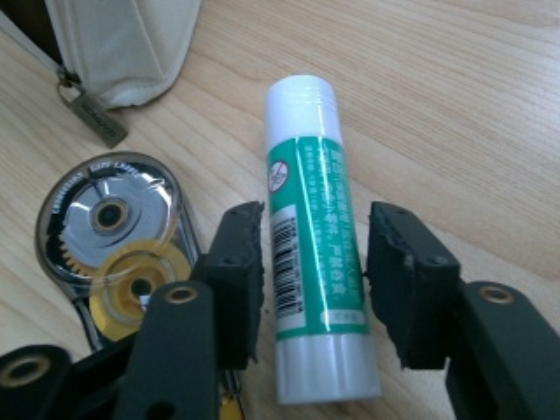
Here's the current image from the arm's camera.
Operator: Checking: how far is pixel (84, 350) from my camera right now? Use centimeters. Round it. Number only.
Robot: 12
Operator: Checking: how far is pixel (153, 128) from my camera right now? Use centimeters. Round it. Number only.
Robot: 15
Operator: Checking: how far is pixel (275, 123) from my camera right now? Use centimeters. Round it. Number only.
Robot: 11
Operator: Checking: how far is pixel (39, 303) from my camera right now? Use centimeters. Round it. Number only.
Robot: 13
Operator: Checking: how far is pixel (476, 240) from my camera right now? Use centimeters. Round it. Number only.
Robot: 12
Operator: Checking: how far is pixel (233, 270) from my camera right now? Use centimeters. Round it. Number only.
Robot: 7
